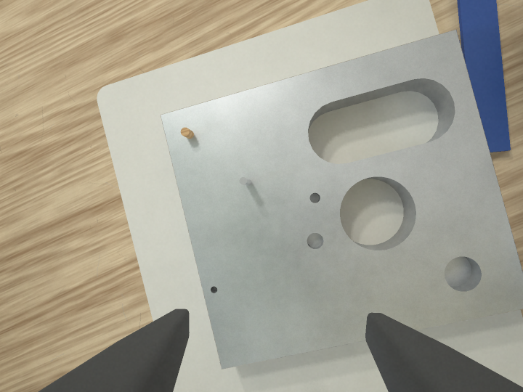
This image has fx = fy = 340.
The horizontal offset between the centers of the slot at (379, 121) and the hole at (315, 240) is 9.2 centimetres.
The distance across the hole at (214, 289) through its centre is 0.5 centimetres.
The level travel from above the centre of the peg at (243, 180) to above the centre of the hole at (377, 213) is 9.0 centimetres.
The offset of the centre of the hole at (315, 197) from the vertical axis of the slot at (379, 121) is 6.7 centimetres.
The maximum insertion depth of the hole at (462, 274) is 1.3 centimetres.
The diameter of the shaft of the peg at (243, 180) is 0.5 centimetres.
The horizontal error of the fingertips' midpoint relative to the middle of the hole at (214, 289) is 5.4 centimetres.
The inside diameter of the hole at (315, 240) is 1.1 centimetres.
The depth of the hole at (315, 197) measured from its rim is 1.4 centimetres.
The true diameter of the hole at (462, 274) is 2.3 centimetres.
